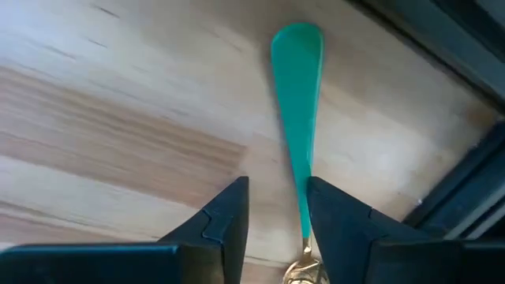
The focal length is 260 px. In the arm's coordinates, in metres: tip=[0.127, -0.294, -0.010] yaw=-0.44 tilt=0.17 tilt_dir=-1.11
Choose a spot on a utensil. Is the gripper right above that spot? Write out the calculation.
Utensil: at (297, 94)
Going straight down, the gripper lands at: (282, 185)
Gap right in the picture: about 0.001 m
Gap up in the picture: about 0.042 m
Picture right, in the arm's axes = (cos(yaw), sin(yaw)) = (cos(-0.44), sin(-0.44)) = (0.905, -0.426)
Picture up, in the arm's axes = (-sin(yaw), cos(yaw)) = (0.426, 0.905)
Move = gap right * picture right + gap up * picture up = 0.001 * (0.905, -0.426) + 0.042 * (0.426, 0.905) = (0.019, 0.038) m
New position = tip + move = (0.127, -0.294) + (0.019, 0.038) = (0.146, -0.256) m
Distance to move = sqrt(0.019^2 + 0.038^2) = 0.042 m
Lined up (within 0.02 m)? 0.042 >= 0.02, so no
